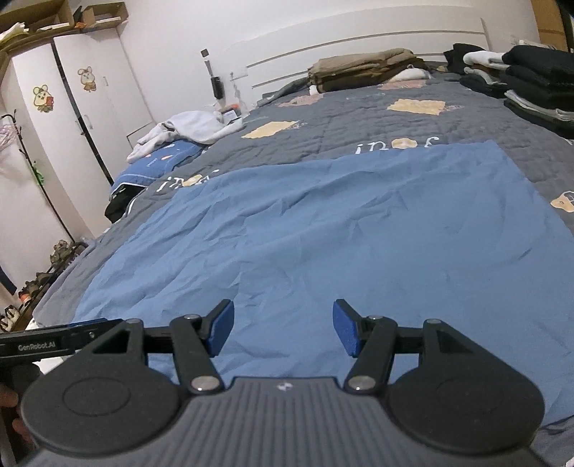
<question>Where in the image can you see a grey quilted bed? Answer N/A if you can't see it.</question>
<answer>(359, 119)</answer>
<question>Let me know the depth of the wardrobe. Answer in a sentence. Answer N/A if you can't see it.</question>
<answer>The depth of the wardrobe is 54.7 inches.</answer>
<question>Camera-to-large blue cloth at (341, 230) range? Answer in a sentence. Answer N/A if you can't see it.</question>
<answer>The large blue cloth at (341, 230) is at a depth of 12.2 inches.</answer>
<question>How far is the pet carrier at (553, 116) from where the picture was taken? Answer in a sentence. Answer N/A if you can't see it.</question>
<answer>N/A</answer>
